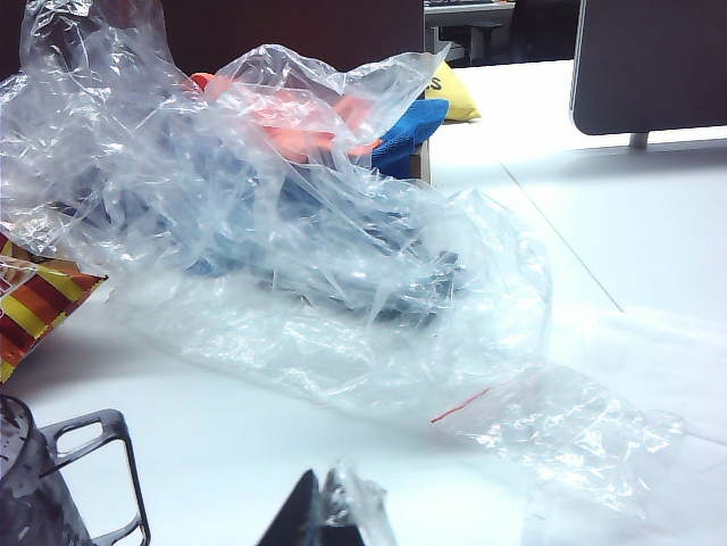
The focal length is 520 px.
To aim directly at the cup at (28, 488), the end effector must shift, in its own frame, down.
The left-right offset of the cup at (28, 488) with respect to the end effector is 4.3 inches left.
